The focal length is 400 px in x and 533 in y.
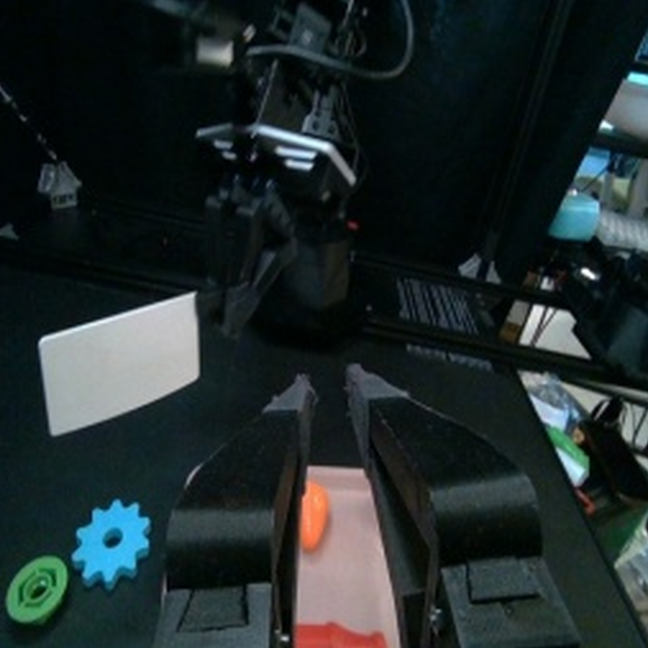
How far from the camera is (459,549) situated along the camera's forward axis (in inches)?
2.79

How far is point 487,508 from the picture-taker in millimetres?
73

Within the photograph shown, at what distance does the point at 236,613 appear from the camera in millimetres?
68

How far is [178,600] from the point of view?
68 millimetres

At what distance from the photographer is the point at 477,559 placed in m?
0.071

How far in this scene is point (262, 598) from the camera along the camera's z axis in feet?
0.225

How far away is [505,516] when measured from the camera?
2.84 inches
